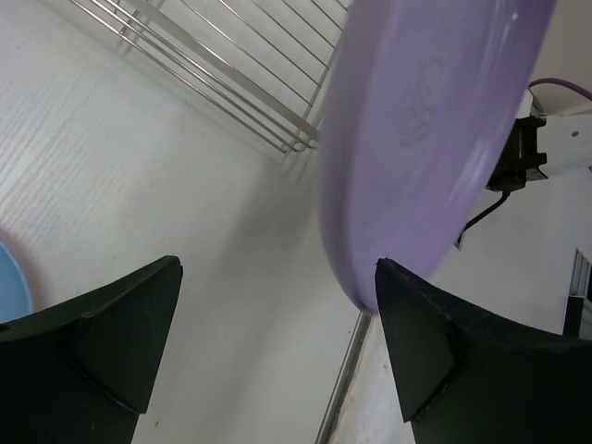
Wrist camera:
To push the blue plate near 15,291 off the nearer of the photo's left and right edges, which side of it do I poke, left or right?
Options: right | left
right
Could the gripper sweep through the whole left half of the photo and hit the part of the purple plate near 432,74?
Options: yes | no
no
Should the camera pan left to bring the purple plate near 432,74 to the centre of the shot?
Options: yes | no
no
